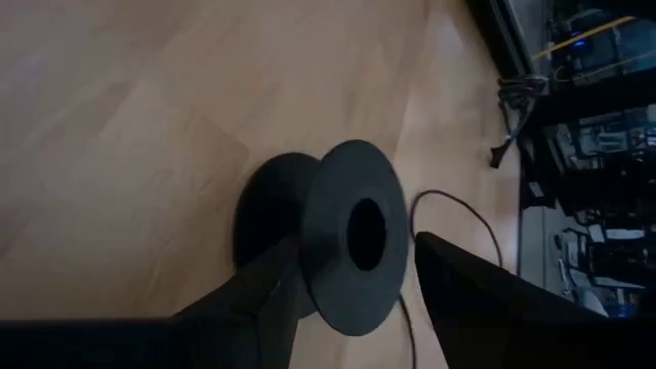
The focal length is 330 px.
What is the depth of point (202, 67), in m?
0.118
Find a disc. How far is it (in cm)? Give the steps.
Position in the image: (354, 229)
Endpoints: (355, 140), (355, 335)
Span in the image = 335 - 140 = 195 px
Actual span ~ 6.5 cm
Distance from the camera = focal length * actual span / span in the image = 330 * 6.5 / 195 = 11.0 cm
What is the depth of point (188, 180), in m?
0.110
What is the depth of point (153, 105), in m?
0.104
